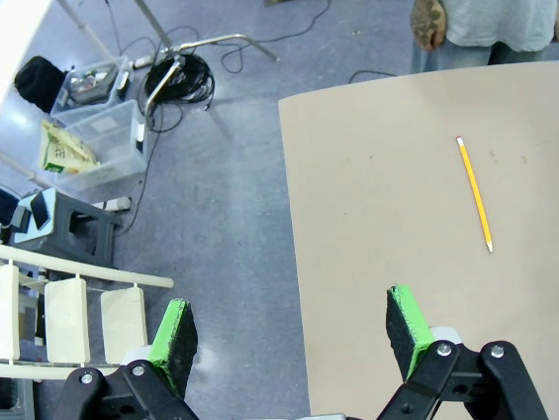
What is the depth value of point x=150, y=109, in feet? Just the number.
6.1
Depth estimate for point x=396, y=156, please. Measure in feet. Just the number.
1.7
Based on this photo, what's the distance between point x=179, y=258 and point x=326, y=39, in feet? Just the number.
4.3
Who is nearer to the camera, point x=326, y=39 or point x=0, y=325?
point x=0, y=325
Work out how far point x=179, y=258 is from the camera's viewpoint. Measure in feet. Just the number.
4.9
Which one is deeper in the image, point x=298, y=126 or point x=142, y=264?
point x=142, y=264
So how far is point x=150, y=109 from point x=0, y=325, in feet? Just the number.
4.6
